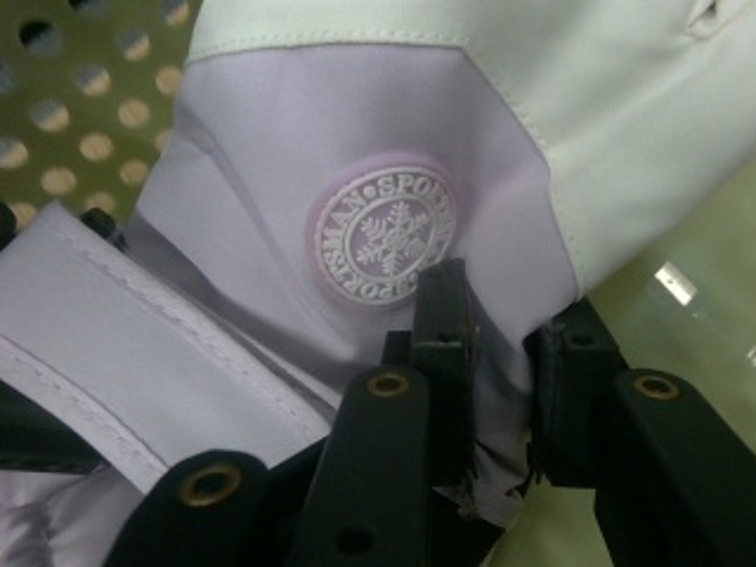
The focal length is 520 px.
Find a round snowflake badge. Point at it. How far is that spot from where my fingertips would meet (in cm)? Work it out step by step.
Where the fingertips would meet: pixel (481, 313), depth ≈ 11.2 cm
Round snowflake badge: pixel (383, 237), depth ≈ 8.5 cm
Forward = object depth − fingertip depth = 8.5 − 11.2 = -2.7 cm
Right of the fingertips ≈ -1.8 cm
Down from the fingertips ≈ -1.4 cm
Distance = √(forward² + right² + down²) = √((-2.7)² + (-1.8)² + (-1.4)²) = 3.5 cm
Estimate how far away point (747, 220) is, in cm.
15.3
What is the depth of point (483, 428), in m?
0.09
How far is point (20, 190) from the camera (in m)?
0.15
